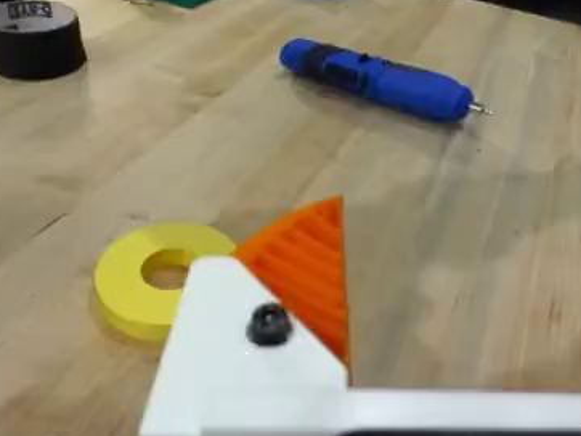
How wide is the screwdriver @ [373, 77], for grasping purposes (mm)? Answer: 45 mm.
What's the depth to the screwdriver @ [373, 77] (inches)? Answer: 23.1 in.
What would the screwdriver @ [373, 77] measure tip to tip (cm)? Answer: 22.7 cm.
